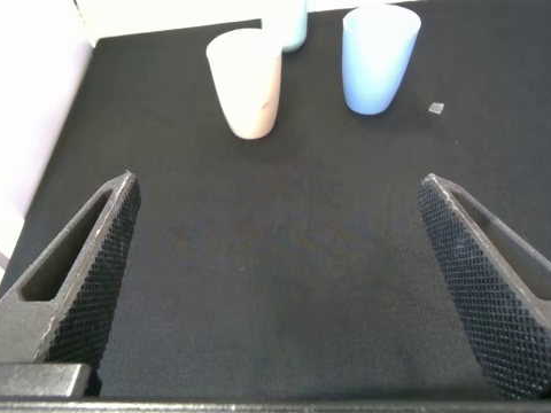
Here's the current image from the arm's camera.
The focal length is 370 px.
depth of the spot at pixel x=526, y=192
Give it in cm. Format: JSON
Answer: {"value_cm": 37.6}
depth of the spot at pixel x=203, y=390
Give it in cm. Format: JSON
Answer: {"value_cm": 27.2}
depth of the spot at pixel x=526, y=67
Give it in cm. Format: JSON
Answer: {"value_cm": 50.8}
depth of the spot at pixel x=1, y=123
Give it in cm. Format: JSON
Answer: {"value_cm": 38.2}
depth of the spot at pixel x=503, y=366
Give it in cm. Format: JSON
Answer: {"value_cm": 8.5}
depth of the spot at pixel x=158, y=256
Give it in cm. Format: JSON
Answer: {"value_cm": 34.4}
